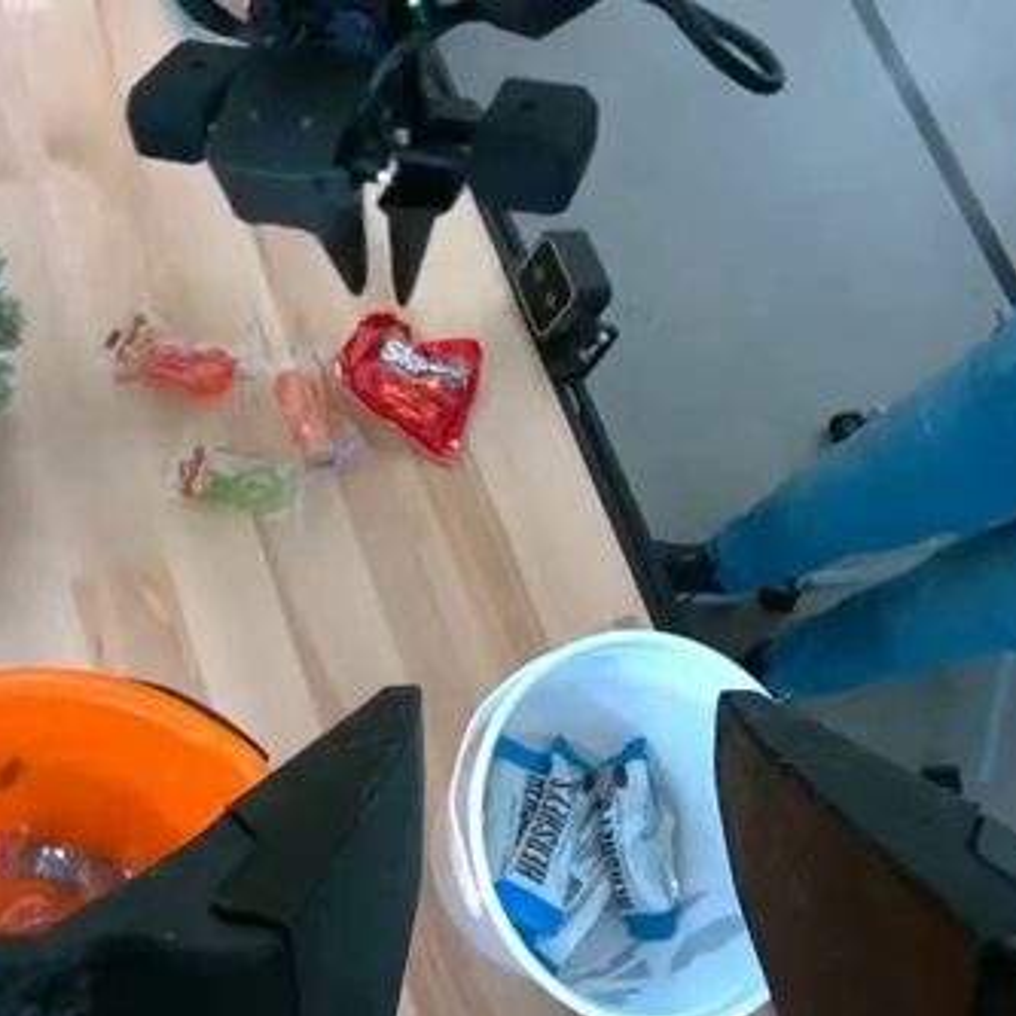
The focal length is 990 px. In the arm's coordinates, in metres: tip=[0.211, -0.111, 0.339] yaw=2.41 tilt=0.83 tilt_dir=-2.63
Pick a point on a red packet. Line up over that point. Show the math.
Red packet: pixel (410, 379)
Going straight down, the gripper lands at: (238, 931)
Gap right in the picture ≈ 0.059 m
Gap up in the picture ≈ 0.268 m
Picture right, in the arm's axes = (cos(yaw), sin(yaw)) = (cos(2.41), sin(2.41)) = (-0.744, 0.668)
Picture up, in the arm's axes = (-sin(yaw), cos(yaw)) = (-0.668, -0.744)
Move = gap right × picture right + gap up × picture up = 0.059 × (-0.744, 0.668) + 0.268 × (-0.668, -0.744) = (-0.223, -0.160) m
Goal = tip + move = (0.211, -0.111) + (-0.223, -0.160) = (-0.012, -0.271) m
Distance to move = √((-0.223)² + (-0.160)²) = 0.274 m
Lined up before the move (within 0.02 m)? 0.274 ≥ 0.02, so no
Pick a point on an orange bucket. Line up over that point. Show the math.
Orange bucket: pixel (80, 761)
Going straight down, the gripper lands at: (238, 931)
Gap right in the picture ≈ -0.067 m
Gap up in the picture ≈ 0.049 m
Picture right, in the arm's axes = (cos(yaw), sin(yaw)) = (cos(2.41), sin(2.41)) = (-0.744, 0.668)
Picture up, in the arm's axes = (-sin(yaw), cos(yaw)) = (-0.668, -0.744)
Move = gap right × picture right + gap up × picture up = -0.067 × (-0.744, 0.668) + 0.049 × (-0.668, -0.744) = (0.017, -0.081) m
Goal = tip + move = (0.211, -0.111) + (0.017, -0.081) = (0.228, -0.192) m
Distance to move = √(0.017² + (-0.081)²) = 0.083 m
Lined up before the move (within 0.02 m)? 0.083 ≥ 0.02, so no
